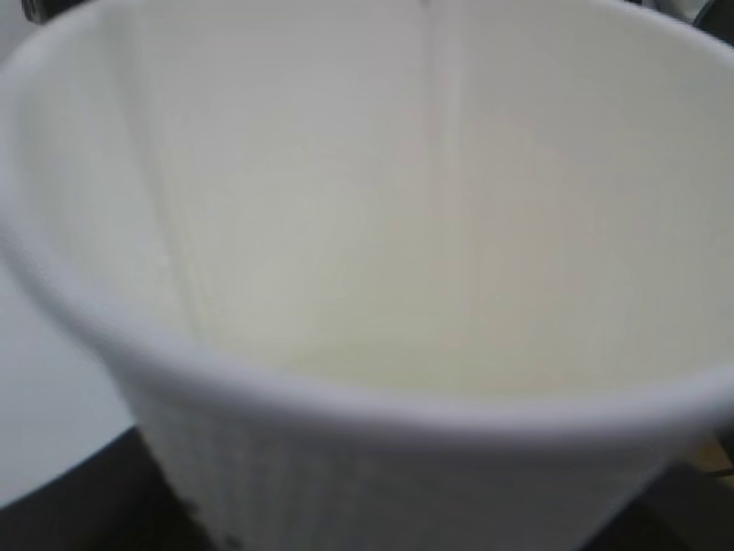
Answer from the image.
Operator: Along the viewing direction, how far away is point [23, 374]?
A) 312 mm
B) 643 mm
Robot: A) 312 mm
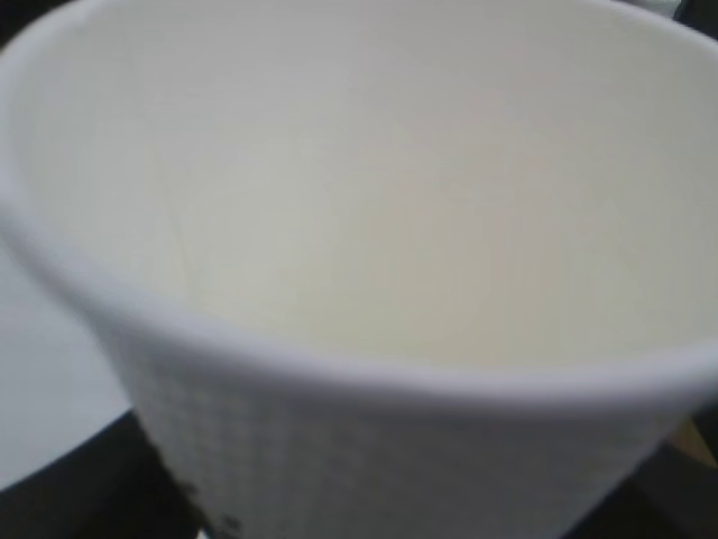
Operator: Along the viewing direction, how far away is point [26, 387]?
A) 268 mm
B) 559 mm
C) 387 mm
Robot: A) 268 mm
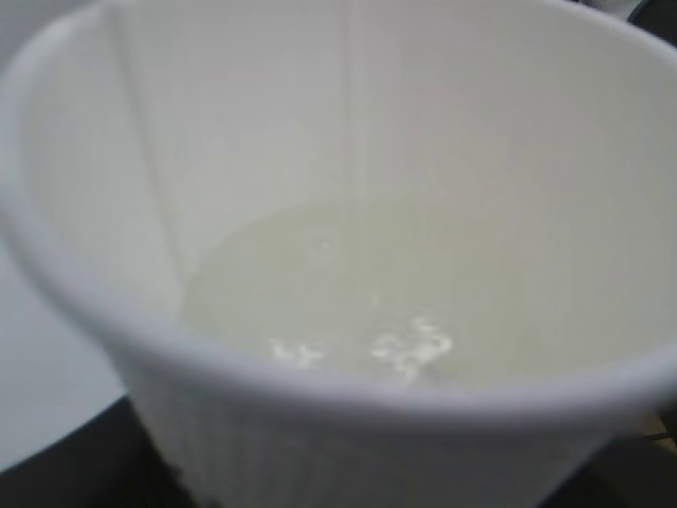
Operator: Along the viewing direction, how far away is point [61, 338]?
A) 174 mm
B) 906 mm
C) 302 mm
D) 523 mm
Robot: C) 302 mm
